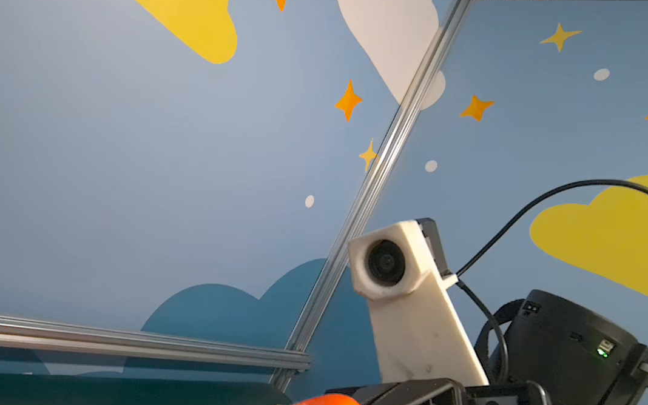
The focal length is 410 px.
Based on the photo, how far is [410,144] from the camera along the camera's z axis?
917mm

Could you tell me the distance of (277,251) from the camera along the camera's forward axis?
29.94 inches

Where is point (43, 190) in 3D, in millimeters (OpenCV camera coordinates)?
(-328, -12, 447)

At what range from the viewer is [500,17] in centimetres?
91.8

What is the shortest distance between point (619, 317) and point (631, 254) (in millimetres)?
92

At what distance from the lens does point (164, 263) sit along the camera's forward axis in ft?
1.930

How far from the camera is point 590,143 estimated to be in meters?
0.756

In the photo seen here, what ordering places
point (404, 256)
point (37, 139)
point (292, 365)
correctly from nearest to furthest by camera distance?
point (404, 256)
point (37, 139)
point (292, 365)

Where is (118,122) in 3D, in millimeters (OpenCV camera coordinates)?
(-254, -89, 493)

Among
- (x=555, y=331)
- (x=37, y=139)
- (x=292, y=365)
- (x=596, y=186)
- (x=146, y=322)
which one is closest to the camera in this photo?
(x=555, y=331)

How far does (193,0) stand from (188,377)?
1.797ft

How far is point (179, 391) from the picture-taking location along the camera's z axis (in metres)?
0.623

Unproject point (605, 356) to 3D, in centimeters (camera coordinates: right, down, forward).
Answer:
(14.4, 7.6, 21.8)

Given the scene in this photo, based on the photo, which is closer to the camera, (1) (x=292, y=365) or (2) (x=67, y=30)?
(2) (x=67, y=30)

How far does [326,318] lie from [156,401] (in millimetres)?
405

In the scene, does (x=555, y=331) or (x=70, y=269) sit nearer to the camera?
(x=555, y=331)

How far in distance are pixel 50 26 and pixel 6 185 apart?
0.538ft

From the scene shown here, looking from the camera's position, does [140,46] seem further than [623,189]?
No

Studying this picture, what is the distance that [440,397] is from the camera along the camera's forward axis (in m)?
0.164

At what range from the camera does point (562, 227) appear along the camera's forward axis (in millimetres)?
727

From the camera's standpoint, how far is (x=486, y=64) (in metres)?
0.897

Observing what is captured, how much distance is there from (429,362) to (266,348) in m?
0.628

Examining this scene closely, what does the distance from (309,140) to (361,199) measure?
207 millimetres
